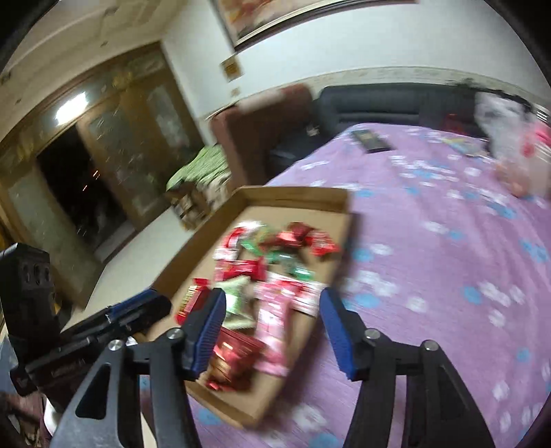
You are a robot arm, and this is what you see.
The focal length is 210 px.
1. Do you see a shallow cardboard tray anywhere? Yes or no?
yes
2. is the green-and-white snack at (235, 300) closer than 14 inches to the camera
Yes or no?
yes
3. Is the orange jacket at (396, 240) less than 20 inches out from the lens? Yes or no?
not found
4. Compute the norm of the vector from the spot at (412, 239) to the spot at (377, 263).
2.4 inches
